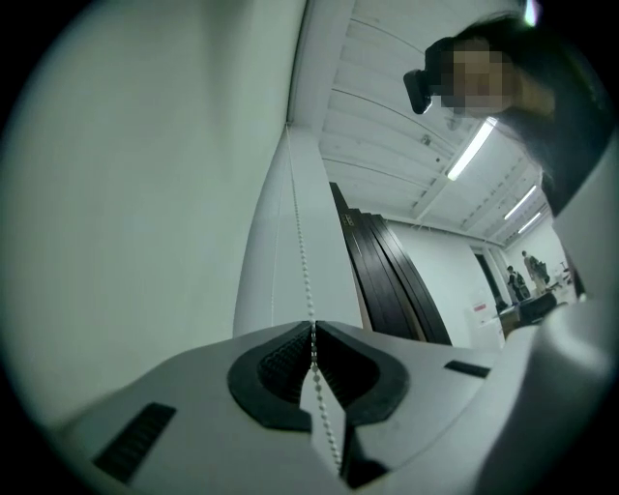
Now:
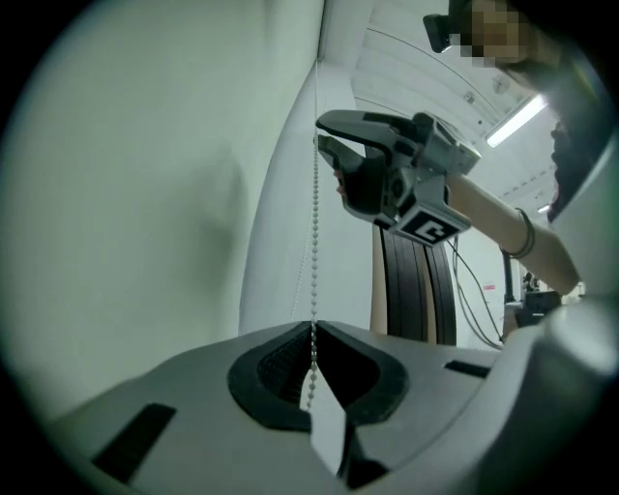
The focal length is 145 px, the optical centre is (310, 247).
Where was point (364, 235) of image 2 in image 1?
hidden
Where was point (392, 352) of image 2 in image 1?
on the gripper
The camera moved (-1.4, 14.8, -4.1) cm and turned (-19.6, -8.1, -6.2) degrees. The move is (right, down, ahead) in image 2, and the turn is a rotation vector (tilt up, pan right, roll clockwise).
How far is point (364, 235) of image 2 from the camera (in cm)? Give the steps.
In image 1: hidden, so can't triangulate
Estimated depth ~ 29.8 cm
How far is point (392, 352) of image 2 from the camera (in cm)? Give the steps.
In image 1: it moves with the camera, so can't triangulate
Estimated depth ~ 5.5 cm
